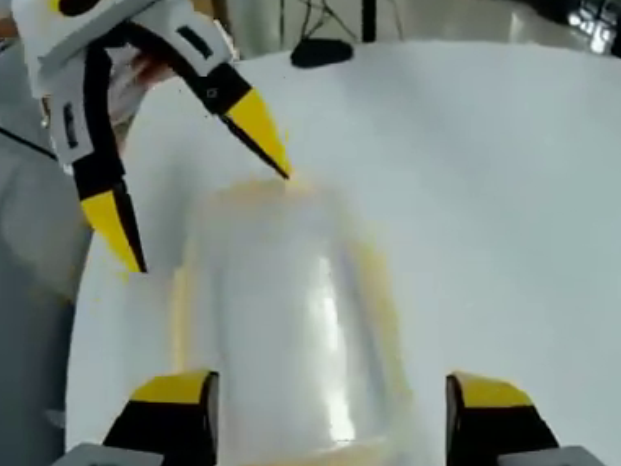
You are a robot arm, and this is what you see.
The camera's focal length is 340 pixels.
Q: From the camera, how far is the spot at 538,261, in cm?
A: About 24.9 cm.
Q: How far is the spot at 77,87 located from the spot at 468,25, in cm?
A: It's about 357.8 cm.
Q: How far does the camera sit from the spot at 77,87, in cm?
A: Estimated at 14.3 cm.
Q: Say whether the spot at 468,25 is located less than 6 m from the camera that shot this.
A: Yes.
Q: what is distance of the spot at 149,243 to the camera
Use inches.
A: The camera is 11.9 in from the spot at 149,243.
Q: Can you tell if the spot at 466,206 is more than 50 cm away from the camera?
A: No.
